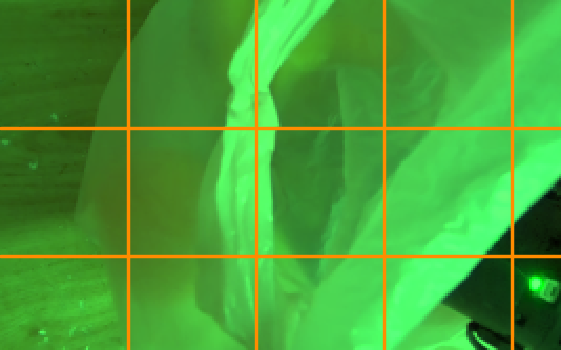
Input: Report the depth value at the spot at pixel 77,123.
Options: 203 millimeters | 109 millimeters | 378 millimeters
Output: 203 millimeters
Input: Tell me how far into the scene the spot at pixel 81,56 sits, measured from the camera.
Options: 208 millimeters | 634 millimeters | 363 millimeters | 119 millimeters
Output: 208 millimeters
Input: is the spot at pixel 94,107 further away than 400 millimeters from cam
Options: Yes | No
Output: No
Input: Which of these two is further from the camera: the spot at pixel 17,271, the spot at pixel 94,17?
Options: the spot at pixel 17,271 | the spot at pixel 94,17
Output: the spot at pixel 94,17
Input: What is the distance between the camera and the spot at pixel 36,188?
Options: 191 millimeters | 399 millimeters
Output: 191 millimeters
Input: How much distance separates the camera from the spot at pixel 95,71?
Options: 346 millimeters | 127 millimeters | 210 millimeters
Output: 210 millimeters
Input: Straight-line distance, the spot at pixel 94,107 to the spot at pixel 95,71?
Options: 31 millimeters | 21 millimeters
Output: 21 millimeters
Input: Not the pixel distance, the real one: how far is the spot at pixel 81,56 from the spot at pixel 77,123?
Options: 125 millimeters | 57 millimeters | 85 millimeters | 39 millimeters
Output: 39 millimeters
